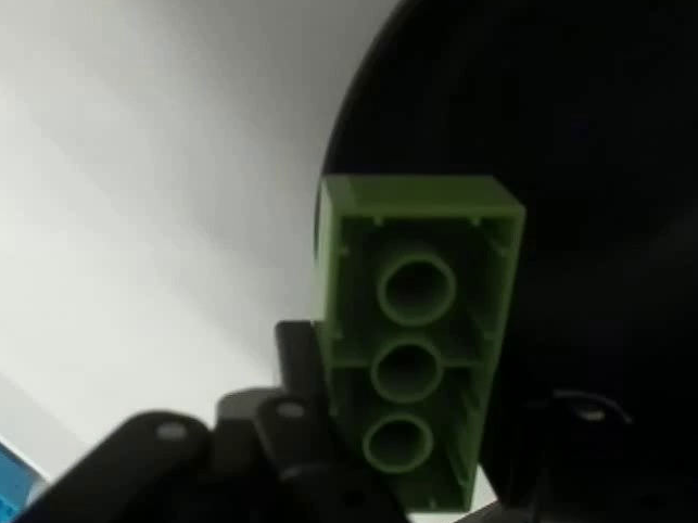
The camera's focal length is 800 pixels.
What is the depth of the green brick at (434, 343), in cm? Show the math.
Actual size ≈ 3.1 cm
Endpoints: (320, 343), (502, 343)
Apparent size = 502 − 320 = 182 px
Distance = focal length × actual size ÷ apparent size = 800 × 3.1 ÷ 182 = 13.6 cm
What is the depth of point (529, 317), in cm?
25.7
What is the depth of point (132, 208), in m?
0.270
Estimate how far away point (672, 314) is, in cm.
24.4
